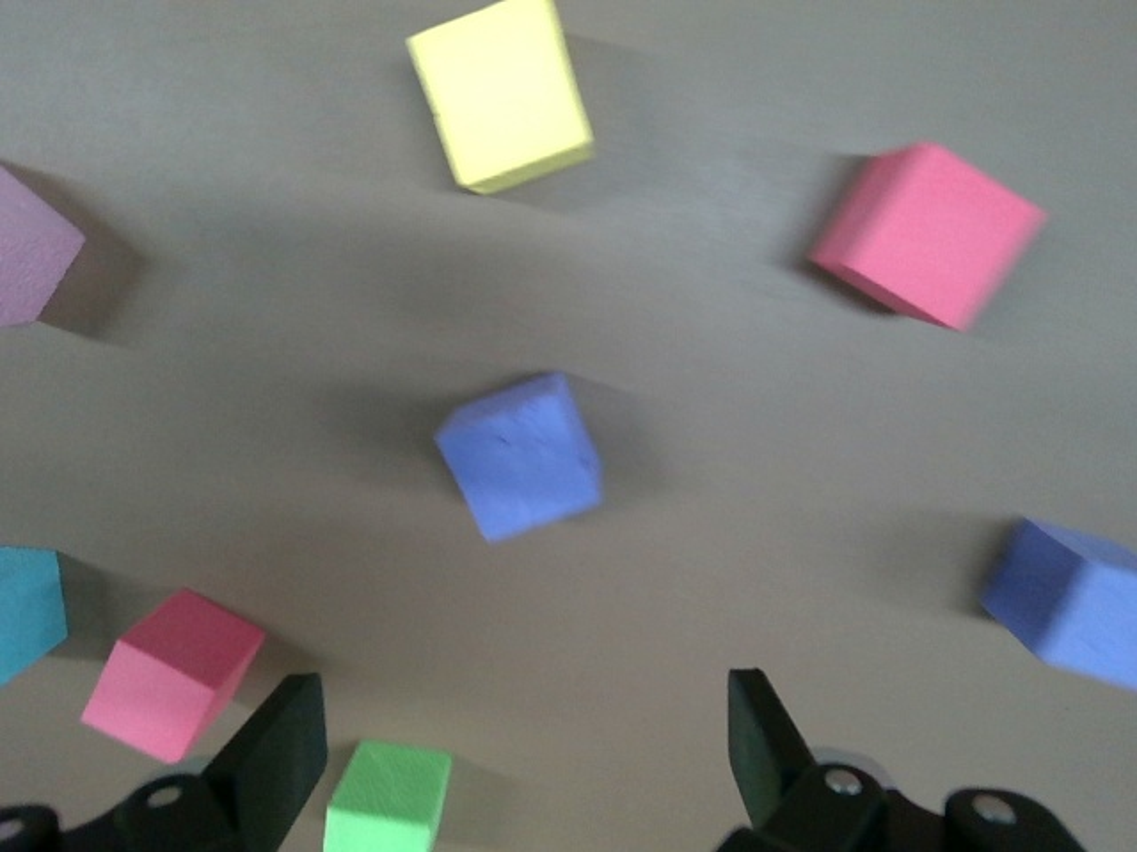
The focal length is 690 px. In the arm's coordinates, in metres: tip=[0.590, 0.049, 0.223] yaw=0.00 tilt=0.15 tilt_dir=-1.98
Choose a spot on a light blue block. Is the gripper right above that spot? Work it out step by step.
Light blue block: at (32, 622)
Spot straight below the gripper: (568, 463)
Offset right in the picture ≈ -0.323 m
Offset up in the picture ≈ -0.112 m
Picture right, in the arm's axes = (cos(yaw), sin(yaw)) = (cos(0.00), sin(0.00)) = (1.000, 0.000)
Picture up, in the arm's axes = (-sin(yaw), cos(yaw)) = (0.000, 1.000)
Move = offset right * picture right + offset up * picture up = -0.323 * (1.000, 0.000) + (-0.112) * (0.000, 1.000) = (-0.323, -0.112) m
New position = tip + move = (0.590, 0.049) + (-0.323, -0.112) = (0.267, -0.063) m
Length of the move = sqrt((-0.323)^2 + (-0.112)^2) = 0.342 m
Lined up (within 0.02 m)? 0.342 >= 0.02, so no
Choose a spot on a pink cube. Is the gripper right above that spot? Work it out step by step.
Pink cube: at (926, 235)
Spot straight below the gripper: (568, 463)
Offset right in the picture ≈ 0.156 m
Offset up in the picture ≈ 0.104 m
Picture right, in the arm's axes = (cos(yaw), sin(yaw)) = (cos(0.00), sin(0.00)) = (1.000, 0.000)
Picture up, in the arm's axes = (-sin(yaw), cos(yaw)) = (0.000, 1.000)
Move = offset right * picture right + offset up * picture up = 0.156 * (1.000, 0.000) + 0.104 * (0.000, 1.000) = (0.156, 0.104) m
New position = tip + move = (0.590, 0.049) + (0.156, 0.104) = (0.746, 0.153) m
Length of the move = sqrt(0.156^2 + 0.104^2) = 0.187 m
Lined up (within 0.02 m)? 0.187 >= 0.02, so no
